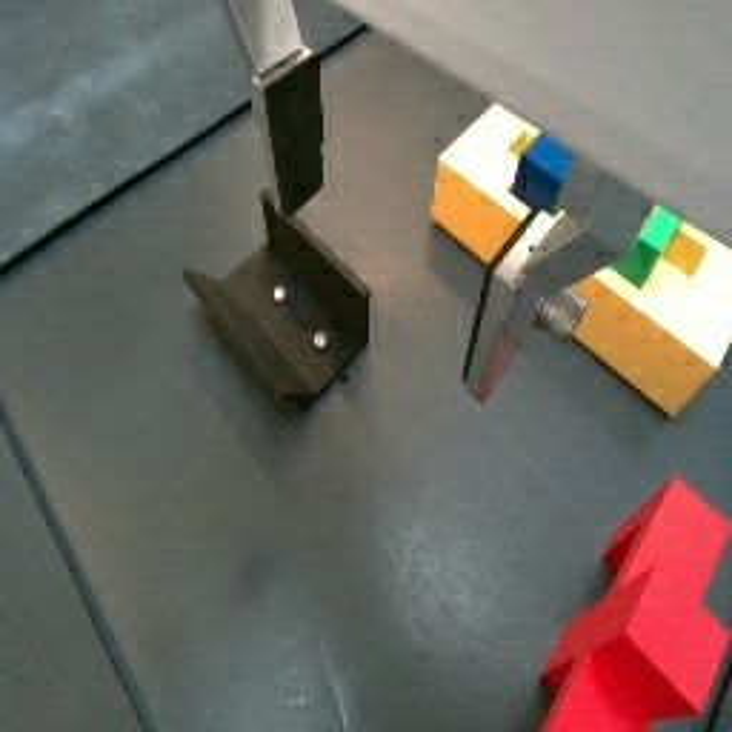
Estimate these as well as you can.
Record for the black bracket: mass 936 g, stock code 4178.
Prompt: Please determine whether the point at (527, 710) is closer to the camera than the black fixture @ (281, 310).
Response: Yep

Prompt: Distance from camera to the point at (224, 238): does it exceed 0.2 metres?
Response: Yep

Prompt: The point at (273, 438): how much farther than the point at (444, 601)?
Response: 0.047 metres

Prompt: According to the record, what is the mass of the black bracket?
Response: The record gives the black bracket's mass as 936 g.

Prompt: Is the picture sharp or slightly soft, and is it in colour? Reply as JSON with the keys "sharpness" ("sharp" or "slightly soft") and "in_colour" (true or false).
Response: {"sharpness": "slightly soft", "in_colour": true}

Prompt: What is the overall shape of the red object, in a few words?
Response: Angular and zigzag, with stepped faces

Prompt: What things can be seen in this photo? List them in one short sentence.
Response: There are two gripper fingers, a black bracket with two screws, a yellow block with blue and green pieces in it, and a red angular piece on a dark surface.

